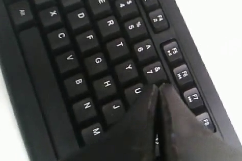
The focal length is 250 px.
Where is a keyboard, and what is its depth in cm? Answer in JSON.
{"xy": [84, 34], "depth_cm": 19.1}
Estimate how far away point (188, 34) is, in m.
0.197
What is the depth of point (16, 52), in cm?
19.1
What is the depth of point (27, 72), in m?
0.189
